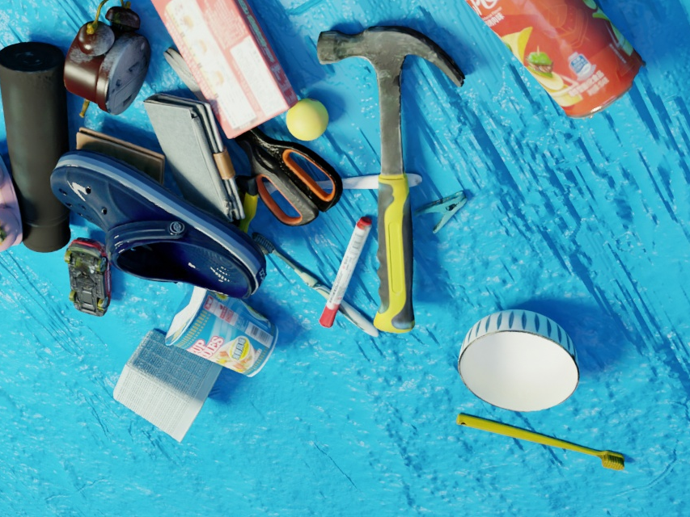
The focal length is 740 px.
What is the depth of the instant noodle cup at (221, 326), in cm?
88.4
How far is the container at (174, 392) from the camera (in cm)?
97.6
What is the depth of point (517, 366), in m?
0.744
